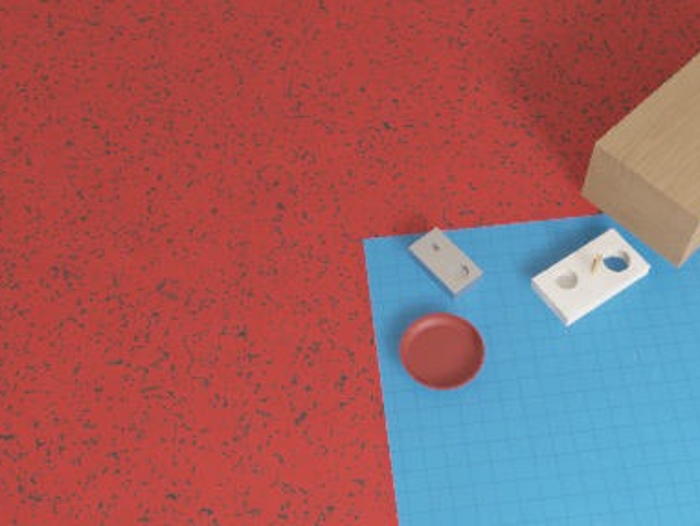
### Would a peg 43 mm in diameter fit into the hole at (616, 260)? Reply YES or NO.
NO.

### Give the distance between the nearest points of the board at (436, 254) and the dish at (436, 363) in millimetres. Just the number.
21

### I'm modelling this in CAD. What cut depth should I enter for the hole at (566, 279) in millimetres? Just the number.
11

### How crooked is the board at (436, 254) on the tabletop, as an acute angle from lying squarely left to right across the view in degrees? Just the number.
51

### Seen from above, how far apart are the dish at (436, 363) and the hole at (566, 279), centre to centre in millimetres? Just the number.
147

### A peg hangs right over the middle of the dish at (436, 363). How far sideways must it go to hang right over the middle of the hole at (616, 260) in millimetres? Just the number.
202

